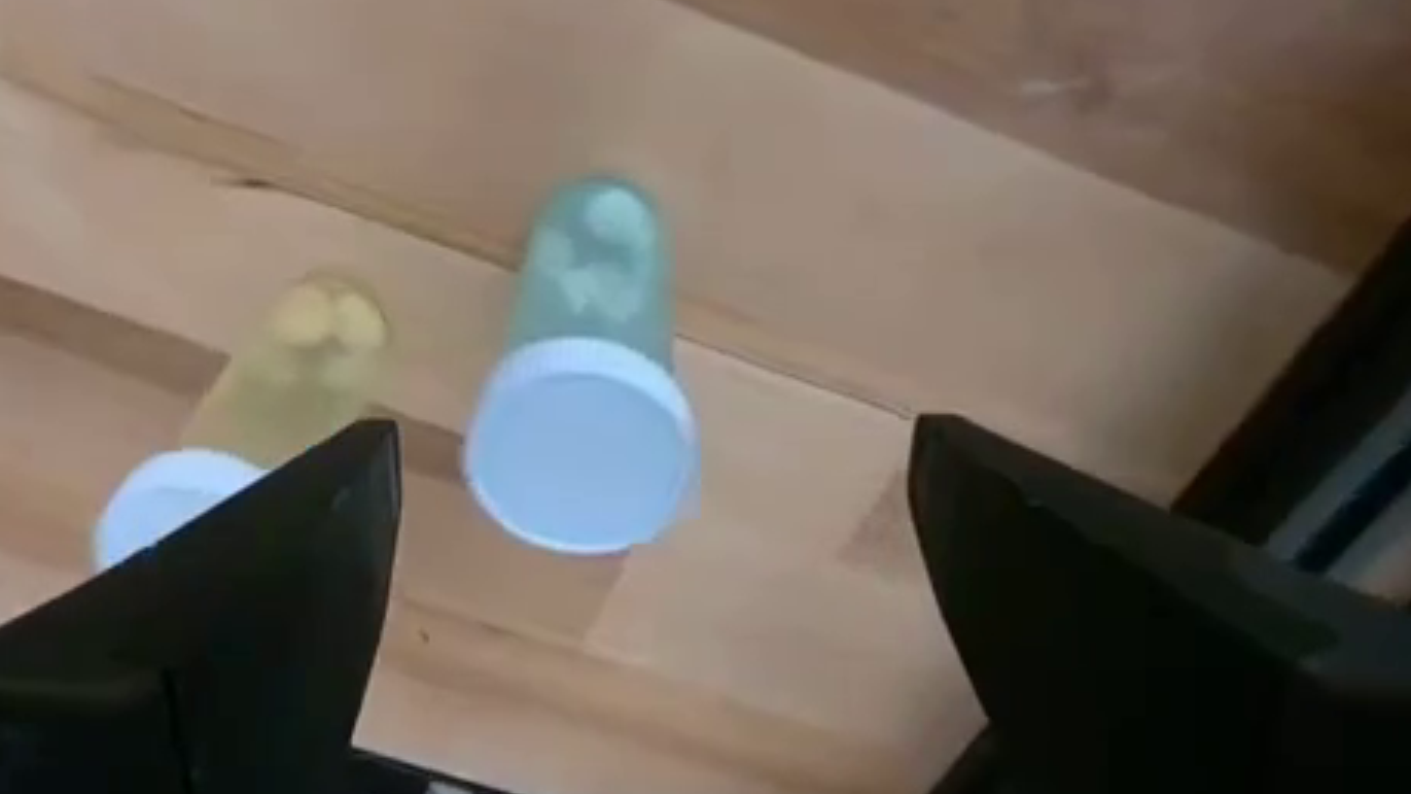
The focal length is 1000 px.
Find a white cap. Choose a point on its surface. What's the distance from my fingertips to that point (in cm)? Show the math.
Where the fingertips would meet: pixel (670, 454), depth ≈ 10.9 cm
White cap: pixel (585, 424), depth ≈ 11.1 cm
Forward = object depth − fingertip depth = 11.1 − 10.9 = 0.2 cm
Right of the fingertips ≈ -0.9 cm
Down from the fingertips ≈ -0.3 cm
Total distance = √(forward² + right² + down²) = √(0.2² + (-0.9)² + (-0.3)²) = 1.0 cm
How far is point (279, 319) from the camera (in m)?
0.179
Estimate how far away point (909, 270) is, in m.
0.166
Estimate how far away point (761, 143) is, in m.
0.158
